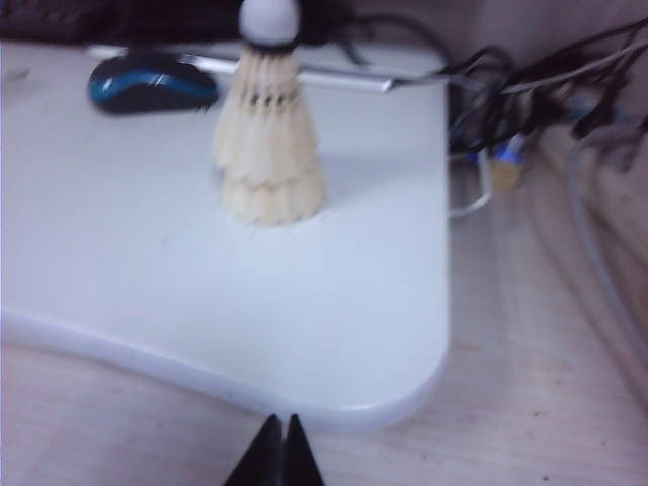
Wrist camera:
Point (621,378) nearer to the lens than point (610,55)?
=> yes
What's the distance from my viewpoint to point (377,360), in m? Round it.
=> 0.19 meters
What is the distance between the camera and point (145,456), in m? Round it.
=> 0.21 meters
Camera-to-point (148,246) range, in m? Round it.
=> 0.24 meters
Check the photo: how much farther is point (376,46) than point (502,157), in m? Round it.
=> 0.08 meters
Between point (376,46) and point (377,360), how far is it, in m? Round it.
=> 0.42 meters
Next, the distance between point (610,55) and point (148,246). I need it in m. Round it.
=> 0.50 meters
